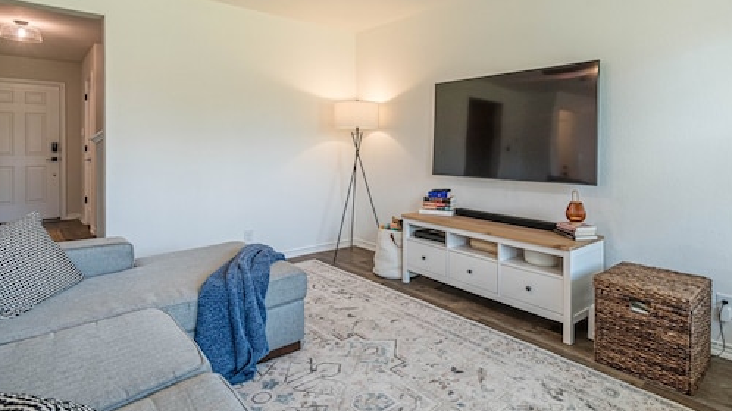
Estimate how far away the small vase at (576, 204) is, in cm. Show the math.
Opposite edges: (572, 190), (582, 222)
Physical span ≈ 21.9 cm
Span in the image = √((582 − 572)² + (222 − 190)²) = 34 px
Focal length ≈ 430 px
Depth = focal length × physical span / span in the image = 430 × 21.9 / 34 = 277.0 cm
